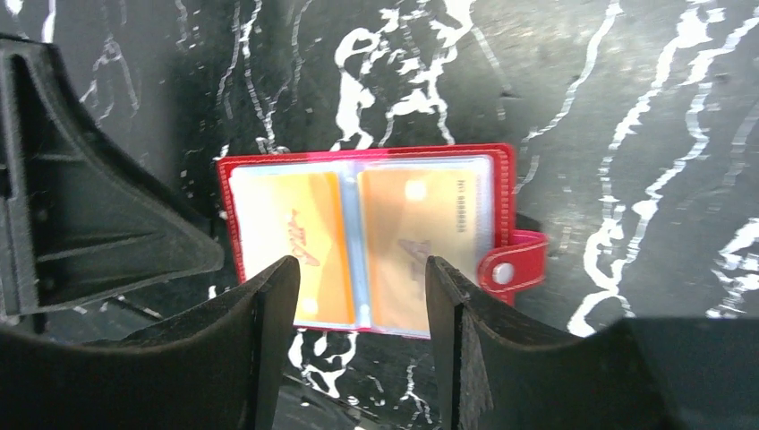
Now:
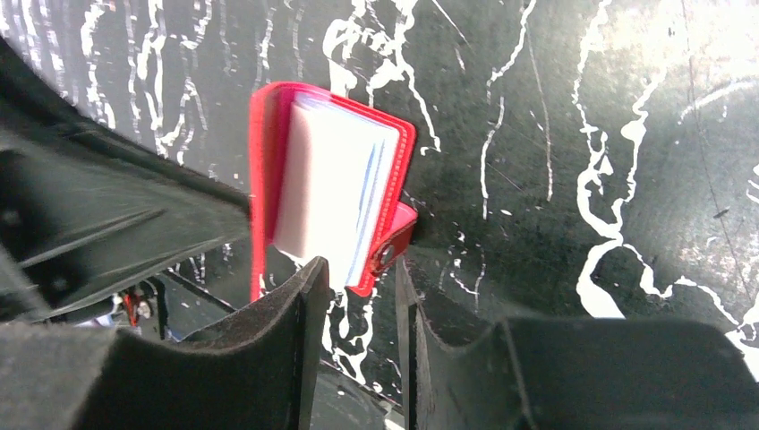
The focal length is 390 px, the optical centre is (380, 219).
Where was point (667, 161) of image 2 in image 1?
[664, 237]
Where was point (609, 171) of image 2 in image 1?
[619, 236]
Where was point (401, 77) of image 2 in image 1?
[430, 110]
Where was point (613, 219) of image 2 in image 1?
[611, 275]
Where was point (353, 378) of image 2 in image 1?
[325, 392]
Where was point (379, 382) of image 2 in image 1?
[356, 396]
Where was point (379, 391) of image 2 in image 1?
[355, 404]
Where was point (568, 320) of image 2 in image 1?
on the gripper
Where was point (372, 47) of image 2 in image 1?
[401, 71]
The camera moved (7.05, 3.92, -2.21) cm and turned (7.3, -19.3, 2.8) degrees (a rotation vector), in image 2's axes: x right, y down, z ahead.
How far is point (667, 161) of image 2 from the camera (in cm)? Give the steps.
In image 1: (664, 237)
Lens distortion: small
With the camera's turn undone = (664, 237) rotated by (-7.3, 19.3, -2.8) degrees = (955, 282)
Disparity in x = 955 - 667 = 288 px
Pixels from centre = 955 - 380 = 575 px
Depth = (focal length * move right - pixels from centre * move ahead) / disparity = (390 * 7.05 - 575 * (-2.21)) / 288 = (2749.5 - (-1270.75)) / 288 = 4020.25 / 288 = 14.0 cm
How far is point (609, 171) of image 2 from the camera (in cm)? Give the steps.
In image 1: (619, 236)
Lens distortion: small
With the camera's turn undone = (619, 236) rotated by (-7.3, 19.3, -2.8) degrees = (867, 282)
Disparity in x = 867 - 609 = 258 px
Pixels from centre = 867 - 380 = 487 px
Depth = (focal length * move right - pixels from centre * move ahead) / disparity = (390 * 7.05 - 487 * (-2.21)) / 258 = (2749.5 - (-1076.27)) / 258 = 3825.77 / 258 = 14.8 cm
